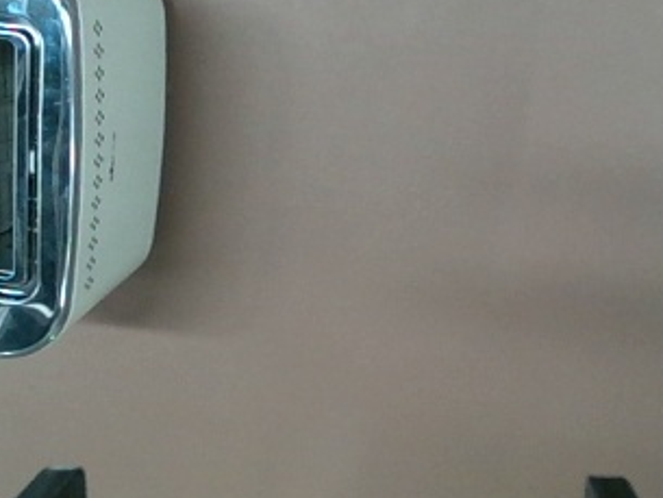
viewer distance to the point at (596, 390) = 26.5 inches
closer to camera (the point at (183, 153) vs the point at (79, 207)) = the point at (79, 207)
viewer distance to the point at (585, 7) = 23.5 inches
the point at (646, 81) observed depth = 23.8 inches
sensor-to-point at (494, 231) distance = 25.5 inches
